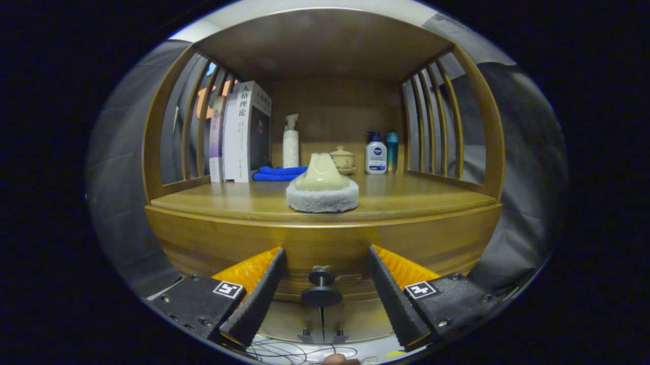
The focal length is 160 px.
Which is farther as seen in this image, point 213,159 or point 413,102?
point 413,102

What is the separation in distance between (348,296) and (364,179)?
270mm

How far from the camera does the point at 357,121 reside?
17.95 inches

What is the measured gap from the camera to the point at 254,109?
0.30m

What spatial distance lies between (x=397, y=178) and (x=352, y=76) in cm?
39.4

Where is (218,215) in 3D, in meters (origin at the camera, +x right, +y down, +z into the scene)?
(-0.112, 0.035, 0.134)

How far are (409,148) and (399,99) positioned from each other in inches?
7.95

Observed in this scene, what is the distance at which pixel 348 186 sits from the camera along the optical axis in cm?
15.5

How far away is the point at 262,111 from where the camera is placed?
0.35 m

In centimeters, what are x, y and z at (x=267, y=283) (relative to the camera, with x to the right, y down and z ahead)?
(-4.1, 7.4, 8.3)

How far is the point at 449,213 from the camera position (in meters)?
0.14

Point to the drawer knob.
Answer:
[321,290]

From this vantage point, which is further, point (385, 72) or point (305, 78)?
point (305, 78)

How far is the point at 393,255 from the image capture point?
0.381 ft

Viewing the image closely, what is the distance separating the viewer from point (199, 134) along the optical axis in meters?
0.25

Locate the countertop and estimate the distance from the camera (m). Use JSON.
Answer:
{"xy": [406, 200], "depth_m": 0.178}

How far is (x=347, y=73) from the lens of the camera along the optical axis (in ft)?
1.27

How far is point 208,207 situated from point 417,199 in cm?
24.5

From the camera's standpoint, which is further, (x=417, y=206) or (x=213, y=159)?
(x=213, y=159)
